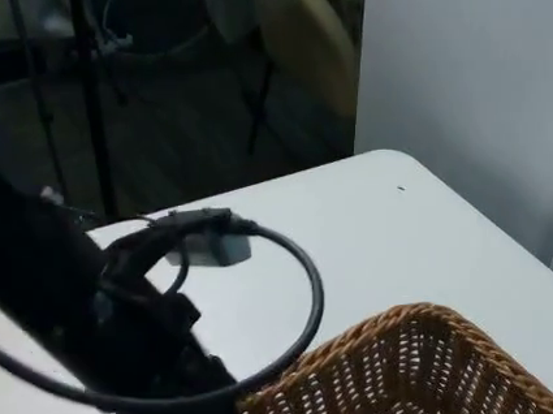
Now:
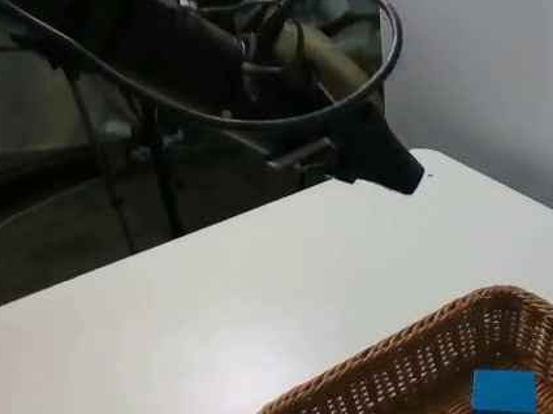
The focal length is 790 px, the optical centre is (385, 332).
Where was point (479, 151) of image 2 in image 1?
[458, 161]
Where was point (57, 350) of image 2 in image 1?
out of view
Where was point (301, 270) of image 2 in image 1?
[235, 297]
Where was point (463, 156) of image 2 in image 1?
[440, 162]
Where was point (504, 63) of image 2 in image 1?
[503, 72]
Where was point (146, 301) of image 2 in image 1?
hidden
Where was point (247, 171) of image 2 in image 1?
[198, 94]
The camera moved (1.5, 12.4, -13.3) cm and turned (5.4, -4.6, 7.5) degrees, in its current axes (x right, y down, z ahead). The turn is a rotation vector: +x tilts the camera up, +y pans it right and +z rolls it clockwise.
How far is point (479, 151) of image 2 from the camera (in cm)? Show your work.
Match in image 1: (458, 161)
Lens distortion: small
Without the rotation = (458, 161) rotated by (-5.4, 4.6, -7.5) degrees = (503, 224)
Disparity in y = 224 - 151 = 73 px
Pixels from centre = 224 - 332 = -108 px
Depth = (focal length * move down - pixels from centre * move ahead) / disparity = (790 * 12.4 - (-108) * (-13.3)) / 73 = (9796 - 1436.4) / 73 = 8359.6 / 73 = 114.5 cm
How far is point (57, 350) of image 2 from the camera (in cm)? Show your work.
Match in image 1: out of view, so can't triangulate
Estimated depth ~ 79.7 cm
